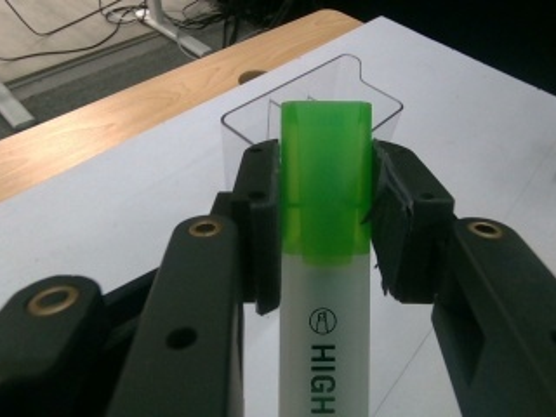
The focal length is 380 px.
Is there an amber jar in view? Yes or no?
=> No.
Where in the image do you see a highlighter, and how far from the camera (in centimeters)?
=> (327, 252), 9.0 cm
Please tell me the depth of pixel (329, 332) as seen from the camera.
=> 9.0 cm.
Of pixel (508, 251) and pixel (532, 191), which one is farther from the camera?
=> Pixel (532, 191).
